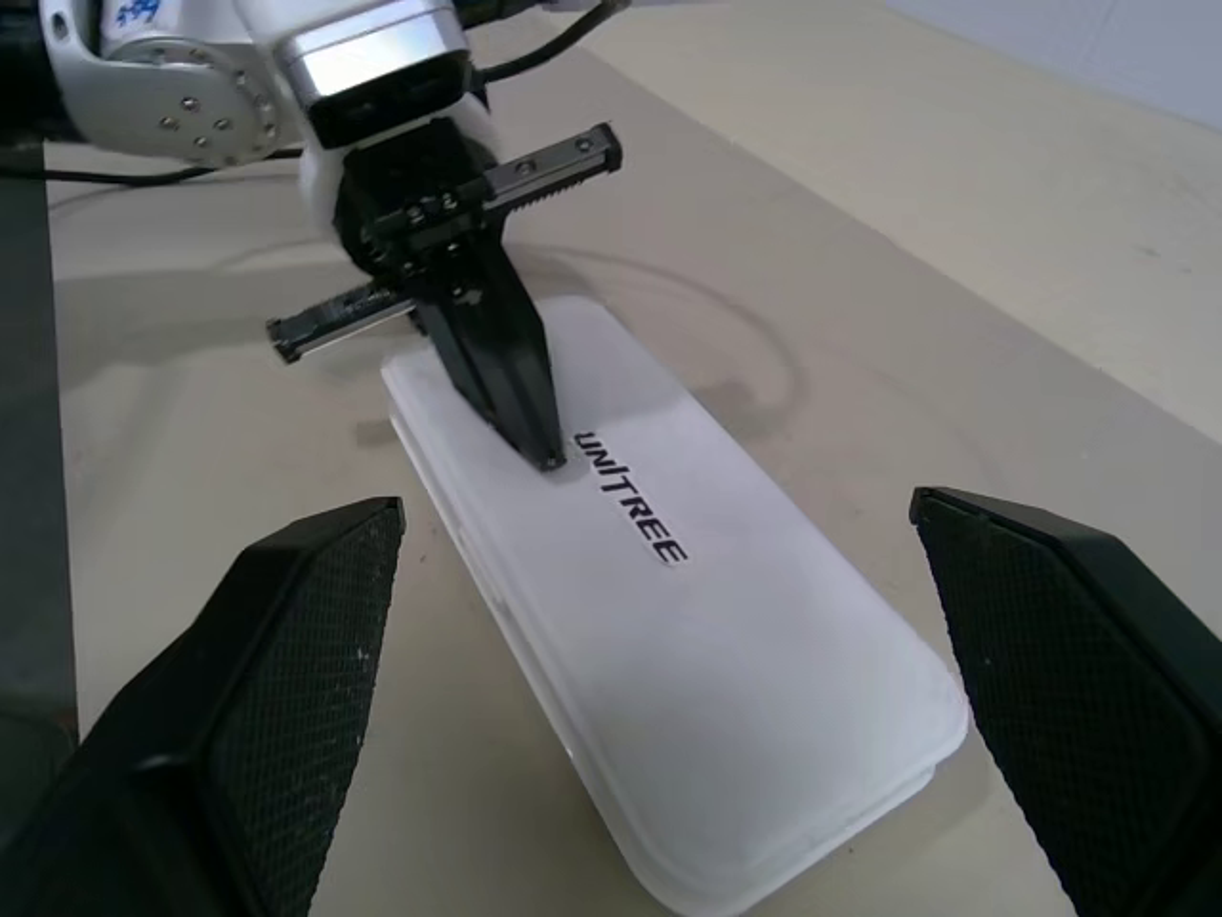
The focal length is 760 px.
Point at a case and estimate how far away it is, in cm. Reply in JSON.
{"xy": [745, 709], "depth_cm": 17.5}
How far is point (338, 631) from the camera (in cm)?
7.9
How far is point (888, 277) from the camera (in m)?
0.37
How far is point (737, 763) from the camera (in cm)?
16.7
